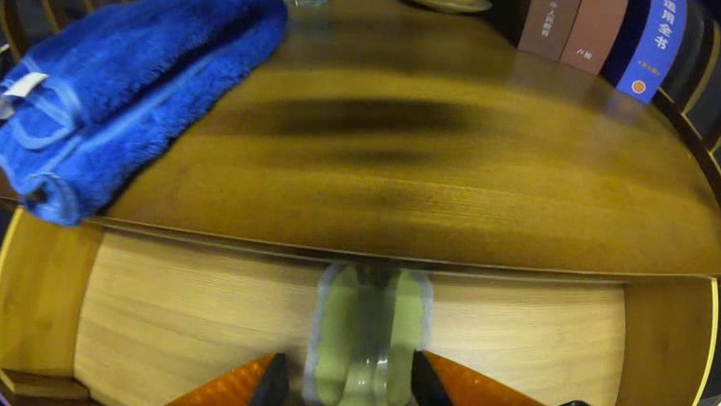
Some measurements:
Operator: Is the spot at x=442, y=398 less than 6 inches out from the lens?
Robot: yes
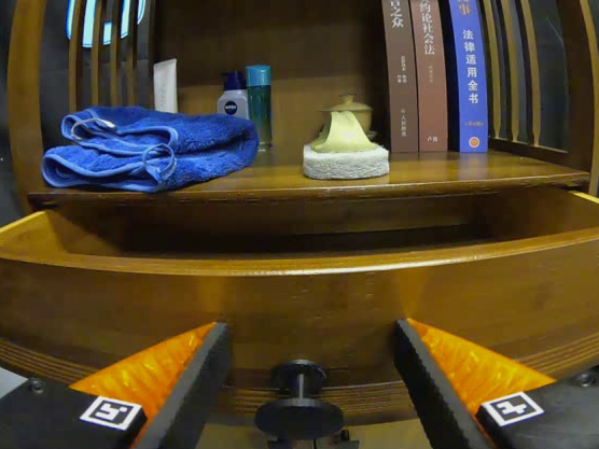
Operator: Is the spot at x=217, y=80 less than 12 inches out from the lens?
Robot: no
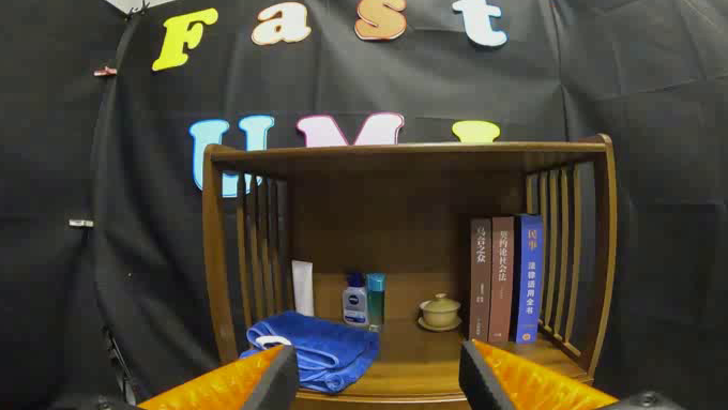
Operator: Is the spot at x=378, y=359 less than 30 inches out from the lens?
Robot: yes
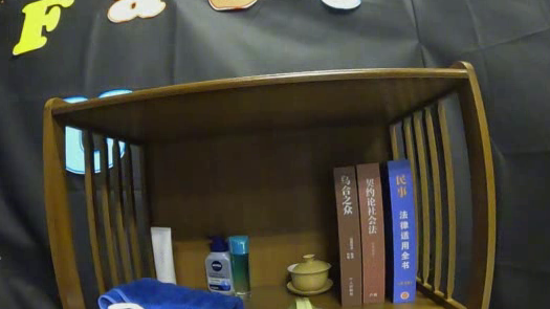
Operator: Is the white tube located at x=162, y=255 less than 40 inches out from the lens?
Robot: yes
